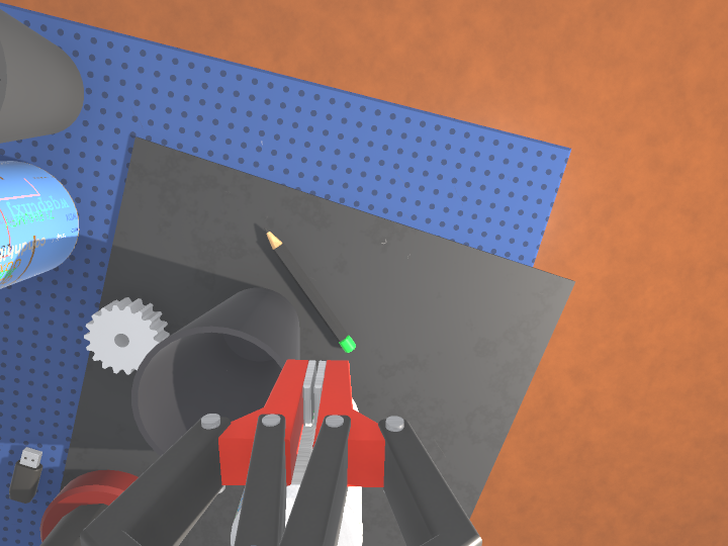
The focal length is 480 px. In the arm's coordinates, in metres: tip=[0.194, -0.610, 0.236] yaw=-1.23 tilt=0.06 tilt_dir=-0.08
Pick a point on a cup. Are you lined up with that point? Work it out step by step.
Cup: at (214, 366)
Going straight down, the gripper lands at: (335, 264)
Gap right in the picture: about -0.077 m
Gap up in the picture: about -0.061 m
Picture right, in the arm's axes = (cos(yaw), sin(yaw)) = (cos(-1.23), sin(-1.23)) = (0.334, -0.942)
Picture up, in the arm's axes = (-sin(yaw), cos(yaw)) = (0.942, 0.334)
Move = gap right * picture right + gap up * picture up = -0.077 * (0.334, -0.942) + (-0.061) * (0.942, 0.334) = (-0.083, 0.052) m
Target = tip + move = (0.194, -0.610) + (-0.083, 0.052) = (0.111, -0.558) m
Length of the move = sqrt((-0.083)^2 + 0.052^2) = 0.098 m
Lined up (within 0.02 m)? 0.098 >= 0.02, so no
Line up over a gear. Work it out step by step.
Gear: at (114, 338)
Going straight down, the gripper lands at: (335, 264)
Gap right in the picture: about -0.145 m
Gap up in the picture: about -0.048 m
Picture right, in the arm's axes = (cos(yaw), sin(yaw)) = (cos(-1.23), sin(-1.23)) = (0.334, -0.942)
Picture up, in the arm's axes = (-sin(yaw), cos(yaw)) = (0.942, 0.334)
Move = gap right * picture right + gap up * picture up = -0.145 * (0.334, -0.942) + (-0.048) * (0.942, 0.334) = (-0.094, 0.121) m
Target = tip + move = (0.194, -0.610) + (-0.094, 0.121) = (0.100, -0.489) m
Length of the move = sqrt((-0.094)^2 + 0.121^2) = 0.153 m
Already lined up (within 0.02 m)? 0.153 >= 0.02, so no
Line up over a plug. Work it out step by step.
Plug: at (26, 476)
Going straight down, the gripper lands at: (335, 264)
Gap right in the picture: about -0.227 m
Gap up in the picture: about -0.162 m
Picture right, in the arm's axes = (cos(yaw), sin(yaw)) = (cos(-1.23), sin(-1.23)) = (0.334, -0.942)
Picture up, in the arm's axes = (-sin(yaw), cos(yaw)) = (0.942, 0.334)
Move = gap right * picture right + gap up * picture up = -0.227 * (0.334, -0.942) + (-0.162) * (0.942, 0.334) = (-0.228, 0.160) m
Target = tip + move = (0.194, -0.610) + (-0.228, 0.160) = (-0.034, -0.450) m
Length of the move = sqrt((-0.228)^2 + 0.160^2) = 0.279 m
Already lined up (within 0.02 m)? 0.279 >= 0.02, so no
